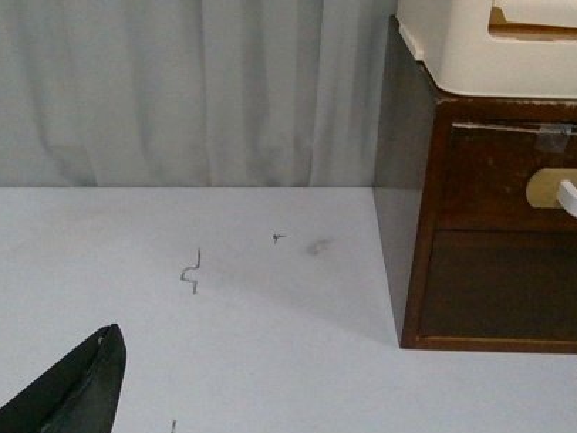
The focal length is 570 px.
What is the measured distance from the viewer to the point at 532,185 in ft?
1.25

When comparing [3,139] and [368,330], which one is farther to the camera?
[3,139]

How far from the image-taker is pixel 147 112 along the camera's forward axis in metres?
0.64

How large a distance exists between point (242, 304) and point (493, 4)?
1.075ft

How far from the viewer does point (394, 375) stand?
45.0 cm

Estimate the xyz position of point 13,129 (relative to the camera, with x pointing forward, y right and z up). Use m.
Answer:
(0.644, -0.313, 0.099)

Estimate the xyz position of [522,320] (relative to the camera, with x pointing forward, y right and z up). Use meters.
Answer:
(0.446, 0.185, -0.082)

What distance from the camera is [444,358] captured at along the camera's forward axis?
46.4 cm

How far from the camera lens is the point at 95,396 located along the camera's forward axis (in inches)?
3.48

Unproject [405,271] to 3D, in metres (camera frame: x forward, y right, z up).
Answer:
(0.452, 0.093, -0.044)

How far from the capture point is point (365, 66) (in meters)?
0.61

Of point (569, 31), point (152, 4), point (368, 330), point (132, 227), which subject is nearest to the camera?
point (569, 31)

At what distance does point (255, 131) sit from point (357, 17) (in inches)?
6.77

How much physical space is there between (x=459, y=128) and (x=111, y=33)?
1.261ft

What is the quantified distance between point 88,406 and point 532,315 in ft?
1.39

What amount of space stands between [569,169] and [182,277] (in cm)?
35.8

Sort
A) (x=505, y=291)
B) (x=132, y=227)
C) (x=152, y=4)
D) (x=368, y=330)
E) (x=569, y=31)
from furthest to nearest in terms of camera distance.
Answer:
(x=132, y=227) → (x=152, y=4) → (x=368, y=330) → (x=505, y=291) → (x=569, y=31)

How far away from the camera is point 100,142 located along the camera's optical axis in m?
0.66

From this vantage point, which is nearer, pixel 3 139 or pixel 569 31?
pixel 569 31

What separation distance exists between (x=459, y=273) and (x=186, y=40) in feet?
1.20

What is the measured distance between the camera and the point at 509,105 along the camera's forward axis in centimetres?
35.7

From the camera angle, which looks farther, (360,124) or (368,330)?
(360,124)

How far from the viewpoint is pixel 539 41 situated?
0.34 m
